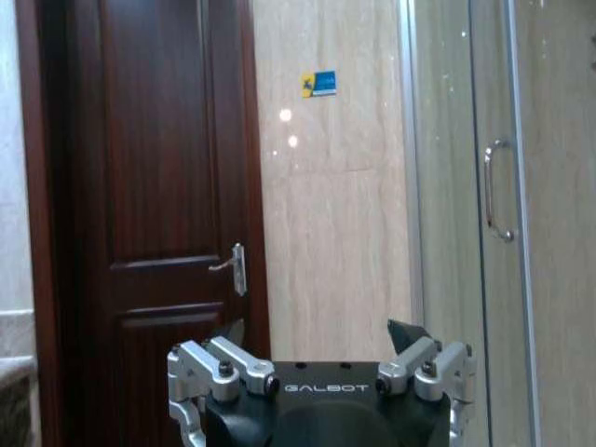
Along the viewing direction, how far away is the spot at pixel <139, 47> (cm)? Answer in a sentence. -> Looking through the camera, the spot at pixel <139, 47> is about 119.5 centimetres away.
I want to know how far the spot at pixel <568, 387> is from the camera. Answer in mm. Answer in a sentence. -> Along the camera's viewing axis, the spot at pixel <568, 387> is 1083 millimetres out.
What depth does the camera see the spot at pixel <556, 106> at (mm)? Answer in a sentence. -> The spot at pixel <556, 106> lies at roughly 1088 millimetres from the camera.
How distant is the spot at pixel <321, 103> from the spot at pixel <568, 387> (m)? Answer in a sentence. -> The actual distance between the spot at pixel <568, 387> and the spot at pixel <321, 103> is close to 1.186 metres.
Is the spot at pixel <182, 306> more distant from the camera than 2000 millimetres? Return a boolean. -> false
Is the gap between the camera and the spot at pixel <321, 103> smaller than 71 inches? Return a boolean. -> true
